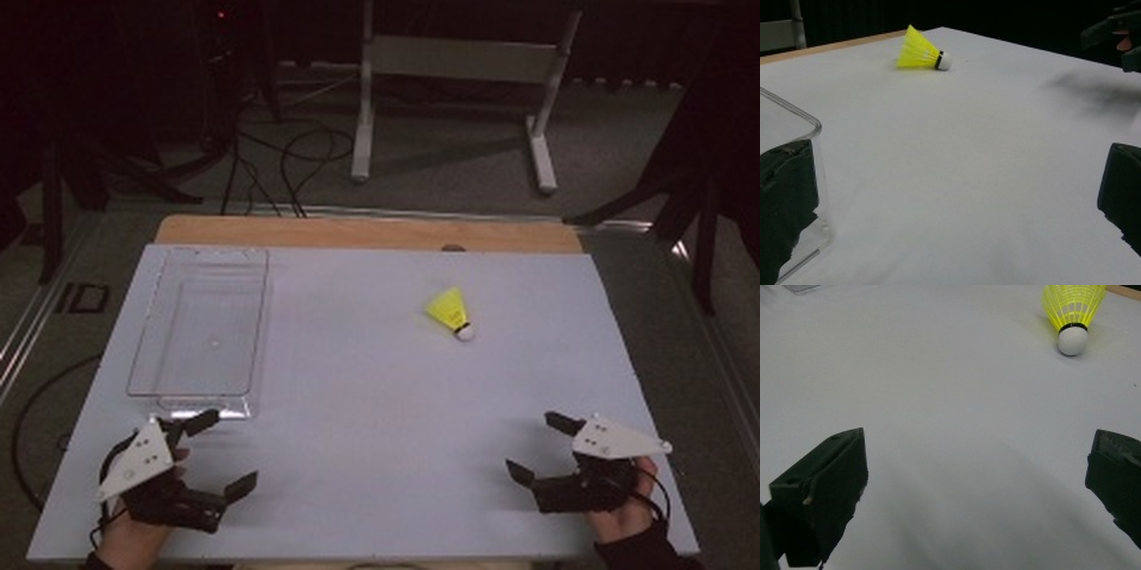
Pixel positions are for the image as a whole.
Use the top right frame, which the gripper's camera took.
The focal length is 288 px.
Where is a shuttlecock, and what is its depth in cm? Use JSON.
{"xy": [924, 50], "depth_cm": 43.0}
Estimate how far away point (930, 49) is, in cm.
43.3
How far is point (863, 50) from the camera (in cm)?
50.4
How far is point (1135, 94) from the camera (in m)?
0.425
